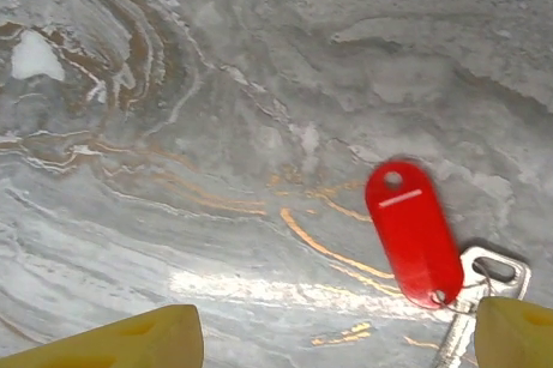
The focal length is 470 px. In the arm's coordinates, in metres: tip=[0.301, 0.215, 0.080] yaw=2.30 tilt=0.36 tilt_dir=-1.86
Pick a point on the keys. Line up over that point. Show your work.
Keys: at (433, 258)
Where the gripper would land: (373, 227)
Offset right in the image ≈ 0.020 m
Offset up in the image ≈ -0.010 m
Image right, in the arm's axes = (cos(yaw), sin(yaw)) = (cos(2.30), sin(2.30)) = (-0.666, 0.746)
Image up, in the arm's axes = (-sin(yaw), cos(yaw)) = (-0.746, -0.666)
Move = offset right × image right + offset up × image up = 0.020 × (-0.666, 0.746) + (-0.010) × (-0.746, -0.666) = (-0.006, 0.022) m
New position = tip + move = (0.301, 0.215) + (-0.006, 0.022) = (0.295, 0.237) m
Length of the move = √((-0.006)² + 0.022²) = 0.023 m
Lined up to begin with (within 0.02 m)? 0.023 ≥ 0.02, so no
